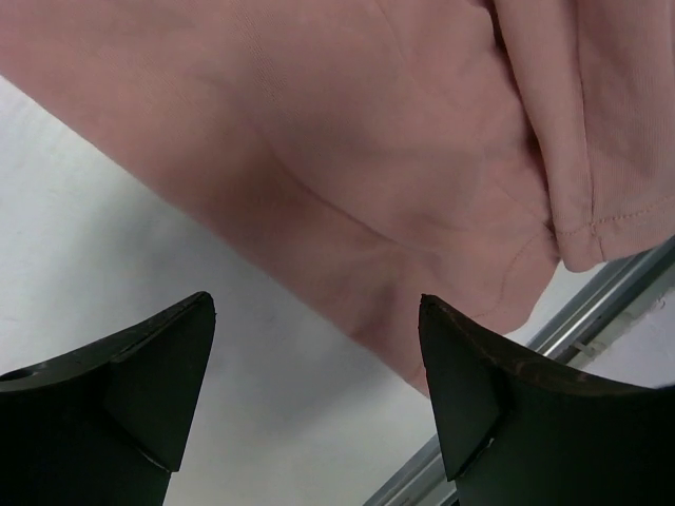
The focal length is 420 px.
The distance from the camera to the spot at (637,289) is 10 inches.
Comparing the spot at (354,461) with the spot at (554,464), the nearer to the camera is the spot at (554,464).
Comparing the spot at (94,438) and the spot at (72,62), the more distant object is the spot at (72,62).
For the spot at (162,377) versus the spot at (204,392), the deeper object is the spot at (204,392).
A straight line from the spot at (204,392) to the spot at (162,377) would be 3 inches long.
